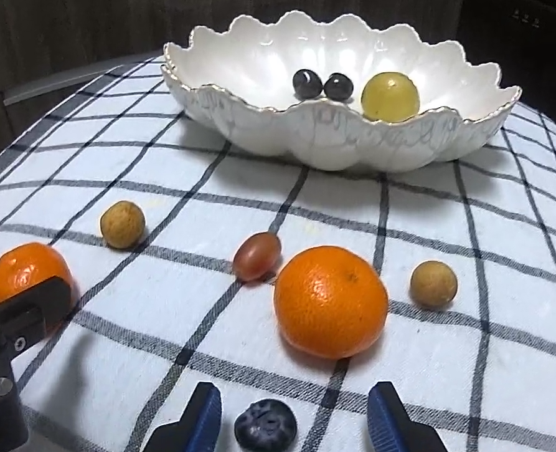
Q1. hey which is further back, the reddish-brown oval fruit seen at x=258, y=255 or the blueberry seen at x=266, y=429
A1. the reddish-brown oval fruit

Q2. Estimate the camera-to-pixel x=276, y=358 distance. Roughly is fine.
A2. 0.15 m

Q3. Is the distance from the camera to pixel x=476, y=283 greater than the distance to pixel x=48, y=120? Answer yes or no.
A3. no

